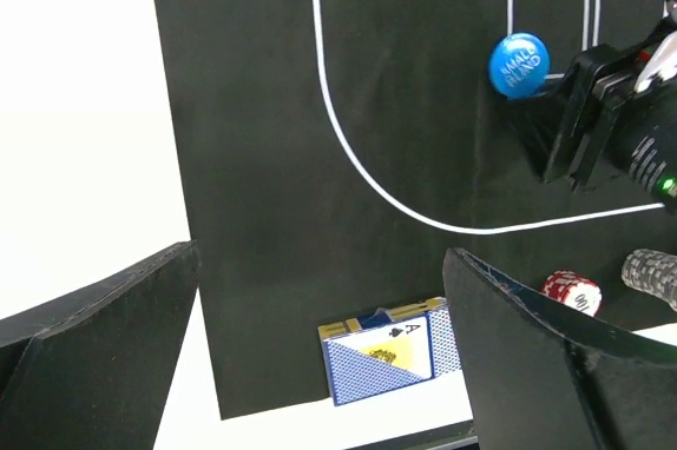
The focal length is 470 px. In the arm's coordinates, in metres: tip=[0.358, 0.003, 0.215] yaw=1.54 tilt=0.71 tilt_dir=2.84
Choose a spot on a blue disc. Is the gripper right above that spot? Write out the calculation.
Blue disc: pixel (519, 61)
Where the gripper would land: (269, 170)
Offset right in the image ≈ 0.188 m
Offset up in the image ≈ 0.081 m
Image right, in the arm's axes = (cos(yaw), sin(yaw)) = (cos(1.54), sin(1.54)) = (0.031, 1.000)
Image up, in the arm's axes = (-sin(yaw), cos(yaw)) = (-1.000, 0.031)
Move = offset right × image right + offset up × image up = 0.188 × (0.031, 1.000) + 0.081 × (-1.000, 0.031) = (-0.075, 0.191) m
Target = tip + move = (0.358, 0.003) + (-0.075, 0.191) = (0.283, 0.194) m
Length of the move = √((-0.075)² + 0.191²) = 0.205 m
Lined up (within 0.02 m)? 0.205 ≥ 0.02, so no
